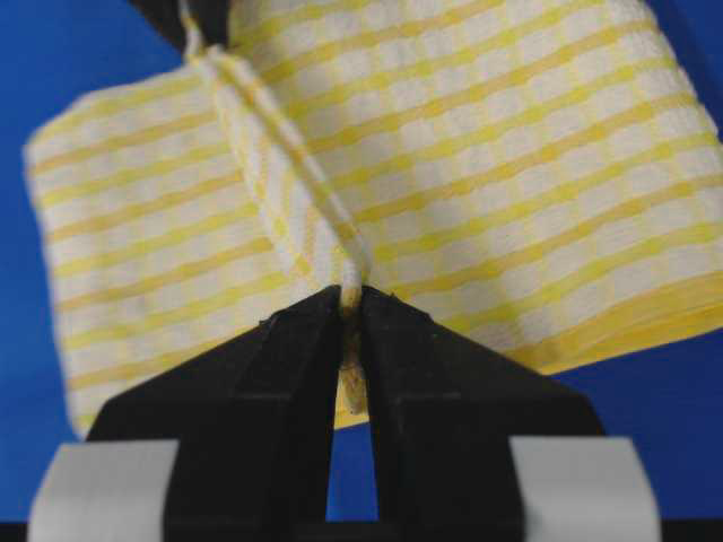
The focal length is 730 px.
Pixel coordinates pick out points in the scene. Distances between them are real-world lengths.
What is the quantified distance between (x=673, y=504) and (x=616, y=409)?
1.11 inches

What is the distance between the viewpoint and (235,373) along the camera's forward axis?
0.315ft

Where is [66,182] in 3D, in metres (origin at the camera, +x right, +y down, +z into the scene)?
(-0.101, -0.034, 0.254)

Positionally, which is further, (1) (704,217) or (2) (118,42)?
(2) (118,42)

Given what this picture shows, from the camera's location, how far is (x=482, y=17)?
0.777ft

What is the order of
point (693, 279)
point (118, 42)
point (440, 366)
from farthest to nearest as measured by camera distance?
point (118, 42)
point (693, 279)
point (440, 366)

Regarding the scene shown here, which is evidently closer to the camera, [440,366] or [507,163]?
[440,366]

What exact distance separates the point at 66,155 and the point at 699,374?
8.49 inches

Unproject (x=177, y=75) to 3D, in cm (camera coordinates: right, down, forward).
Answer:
(-6.3, -7.3, 25.9)

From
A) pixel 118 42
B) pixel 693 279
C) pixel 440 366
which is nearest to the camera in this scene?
pixel 440 366

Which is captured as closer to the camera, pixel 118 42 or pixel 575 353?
pixel 575 353

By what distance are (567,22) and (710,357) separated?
11.0 centimetres

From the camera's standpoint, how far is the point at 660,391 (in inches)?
8.04

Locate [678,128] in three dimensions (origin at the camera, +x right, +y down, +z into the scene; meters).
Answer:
(0.093, -0.044, 0.212)

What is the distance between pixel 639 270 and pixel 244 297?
0.379ft

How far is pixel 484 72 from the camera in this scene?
232 millimetres

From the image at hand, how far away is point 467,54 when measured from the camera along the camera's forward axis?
0.771 feet

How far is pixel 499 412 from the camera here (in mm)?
82

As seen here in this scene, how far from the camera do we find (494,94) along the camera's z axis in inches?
9.04

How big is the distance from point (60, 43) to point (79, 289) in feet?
0.387

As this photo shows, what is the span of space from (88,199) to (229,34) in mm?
74

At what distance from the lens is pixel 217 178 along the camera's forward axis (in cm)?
24.3

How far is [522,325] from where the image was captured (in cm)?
20.3
